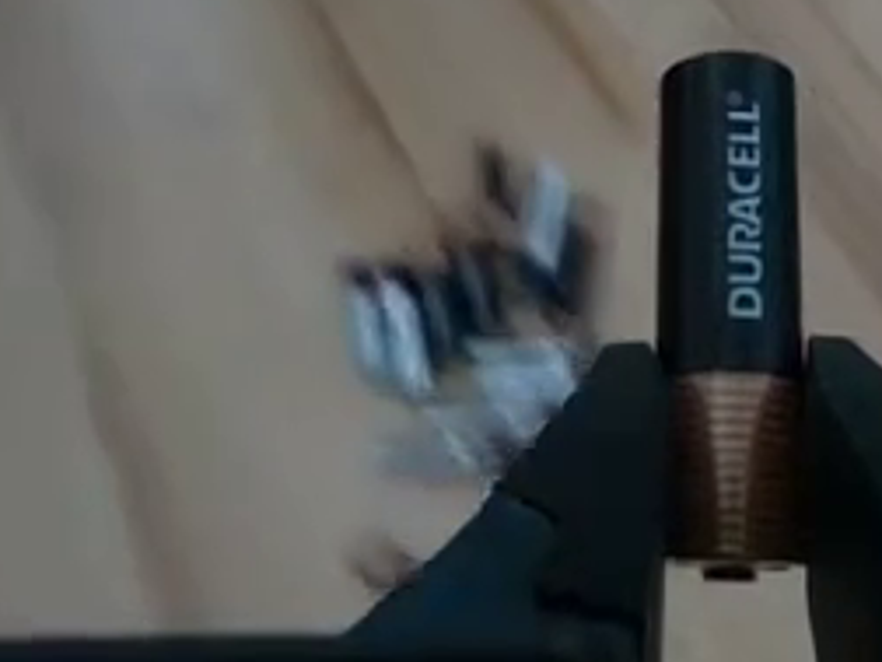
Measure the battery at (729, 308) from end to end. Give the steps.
Physical span ≈ 4.9 cm
Opposite edges: (729, 54), (729, 576)
Apparent span = 576 - 54 = 522 px
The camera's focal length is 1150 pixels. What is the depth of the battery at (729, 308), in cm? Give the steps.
Distance from the camera = focal length · physical span / apparent span = 1150 · 4.9 / 522 = 10.8 cm
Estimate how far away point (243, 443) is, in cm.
37.9
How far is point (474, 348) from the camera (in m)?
0.379
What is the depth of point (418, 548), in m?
0.354
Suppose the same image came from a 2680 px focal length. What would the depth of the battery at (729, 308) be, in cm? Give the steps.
Distance from the camera = focal length · physical span / apparent span = 2680 · 4.9 / 522 = 25.2 cm
